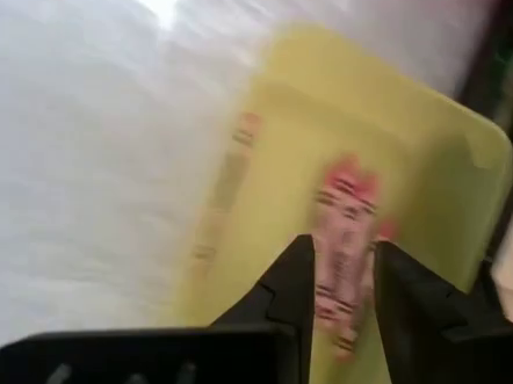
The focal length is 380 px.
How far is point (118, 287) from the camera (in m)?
0.188
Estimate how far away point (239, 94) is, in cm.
19.3
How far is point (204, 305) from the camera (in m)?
0.204
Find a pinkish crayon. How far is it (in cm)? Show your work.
Position in the image: (344, 233)
Edges: (339, 321), (365, 176)
Apparent span = √((365 - 339)² + (321 - 176)²) = 147 px
Actual span ≈ 8.8 cm
Depth = focal length · actual span / apparent span = 380 · 8.8 / 147 = 22.7 cm
